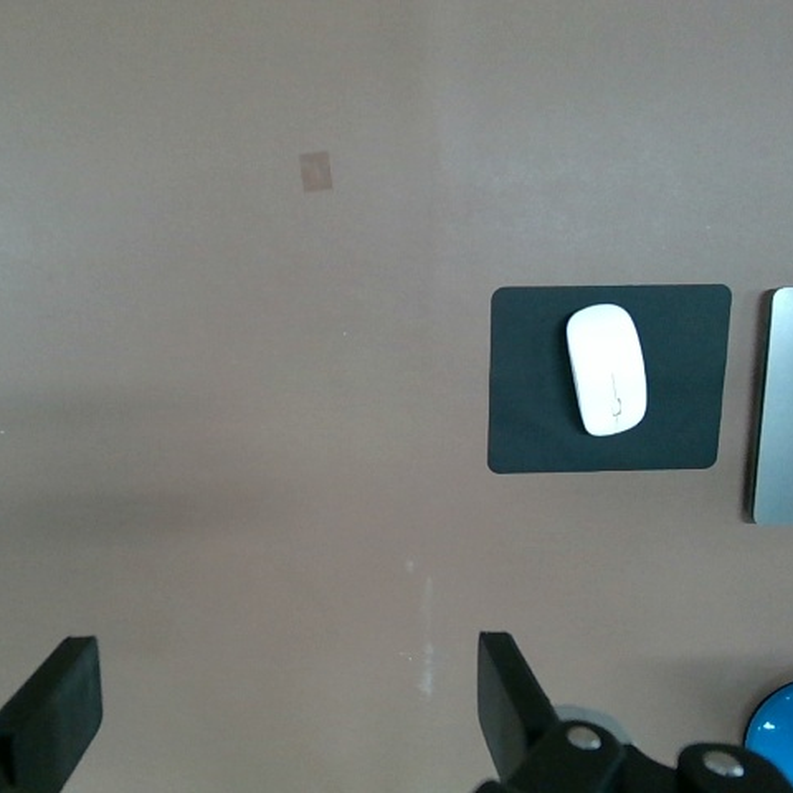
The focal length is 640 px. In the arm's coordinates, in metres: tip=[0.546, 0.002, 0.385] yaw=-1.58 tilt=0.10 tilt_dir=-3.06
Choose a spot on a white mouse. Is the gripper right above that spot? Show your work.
White mouse: at (600, 331)
Going straight down, the gripper lands at: (315, 389)
Offset right in the image ≈ 0.237 m
Offset up in the image ≈ 0.047 m
Image right, in the arm's axes = (cos(yaw), sin(yaw)) = (cos(-1.58), sin(-1.58)) = (-0.009, -1.000)
Image up, in the arm's axes = (-sin(yaw), cos(yaw)) = (1.000, -0.009)
Move = offset right × image right + offset up × image up = 0.237 × (-0.009, -1.000) + 0.047 × (1.000, -0.009) = (0.045, -0.237) m
Goal = tip + move = (0.546, 0.002) + (0.045, -0.237) = (0.591, -0.235) m
Length of the move = √(0.045² + (-0.237)²) = 0.241 m
Lined up (within 0.02 m)? 0.241 ≥ 0.02, so no
